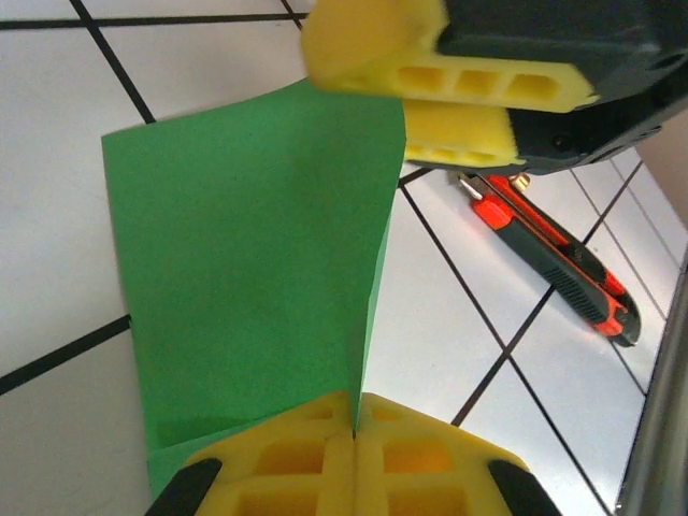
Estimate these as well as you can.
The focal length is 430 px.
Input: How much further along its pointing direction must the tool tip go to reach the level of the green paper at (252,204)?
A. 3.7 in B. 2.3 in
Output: B
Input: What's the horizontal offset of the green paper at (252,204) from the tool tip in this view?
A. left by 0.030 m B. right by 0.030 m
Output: A
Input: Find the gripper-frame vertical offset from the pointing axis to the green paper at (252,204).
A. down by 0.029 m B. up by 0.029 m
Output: B
